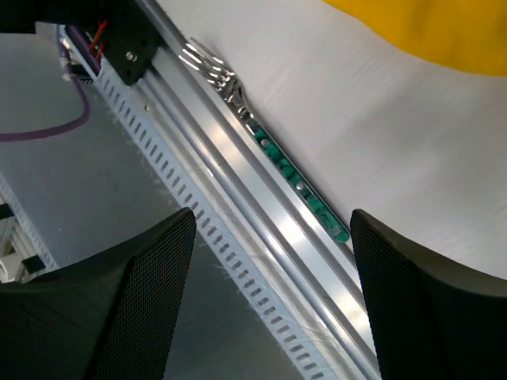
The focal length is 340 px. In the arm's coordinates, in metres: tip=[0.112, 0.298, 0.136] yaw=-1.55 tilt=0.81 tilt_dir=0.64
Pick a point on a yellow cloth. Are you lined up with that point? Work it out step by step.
Yellow cloth: pixel (460, 18)
Spot straight below the gripper: (361, 162)
Gap right in the image ≈ 0.057 m
Gap up in the image ≈ 0.094 m
Image right, in the arm's axes = (cos(yaw), sin(yaw)) = (cos(-1.55), sin(-1.55)) = (0.021, -1.000)
Image up, in the arm's axes = (-sin(yaw), cos(yaw)) = (1.000, 0.021)
Move = gap right × image right + gap up × image up = 0.057 × (0.021, -1.000) + 0.094 × (1.000, 0.021) = (0.095, -0.055) m
New position = tip + move = (0.112, 0.298) + (0.095, -0.055) = (0.207, 0.243) m
Length of the move = √(0.095² + (-0.055)²) = 0.110 m
Lined up (within 0.02 m)? 0.110 ≥ 0.02, so no
